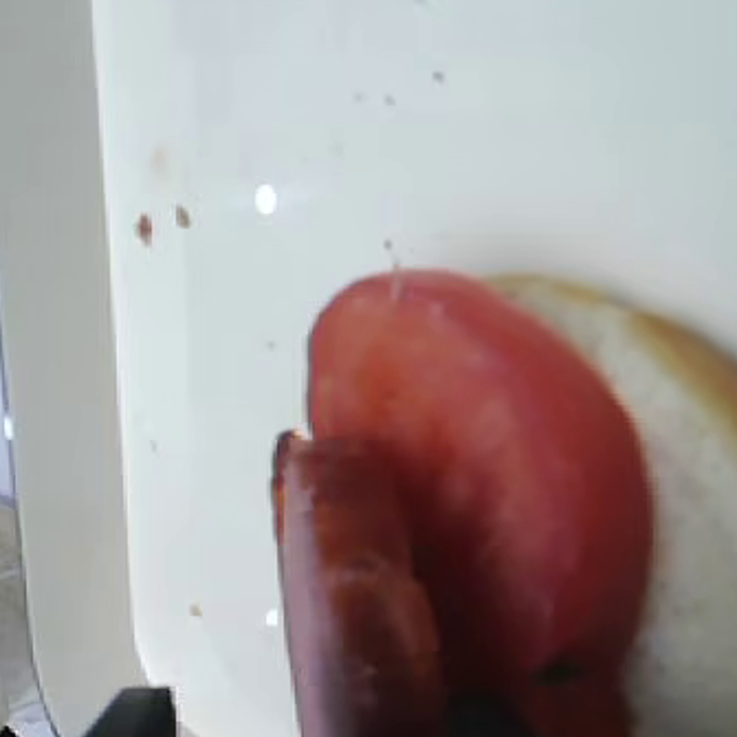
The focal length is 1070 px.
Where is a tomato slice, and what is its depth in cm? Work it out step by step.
Location: (507, 438)
Endpoints: (392, 274), (630, 727)
Apparent size = √((630 - 392)² + (727 - 274)²) = 512 px
Actual size ≈ 6.5 cm
Depth = focal length × actual size / apparent size = 1070 × 6.5 / 512 = 13.6 cm
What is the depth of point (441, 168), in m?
0.16
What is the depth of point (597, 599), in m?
0.13
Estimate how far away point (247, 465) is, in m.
0.22
